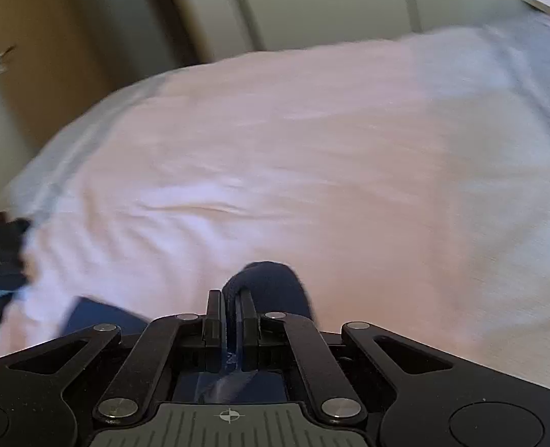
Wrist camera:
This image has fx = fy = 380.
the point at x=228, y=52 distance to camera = 2.017 metres
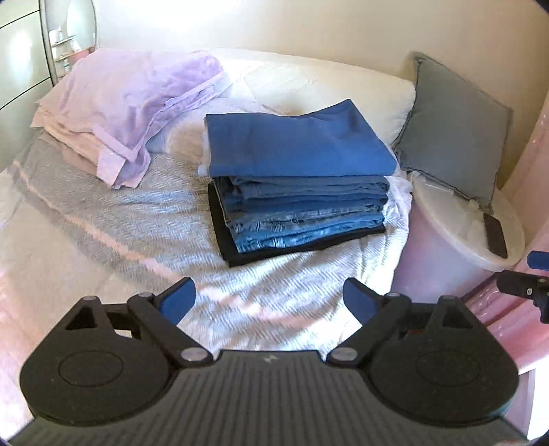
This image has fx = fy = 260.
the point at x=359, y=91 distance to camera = 0.664 metres
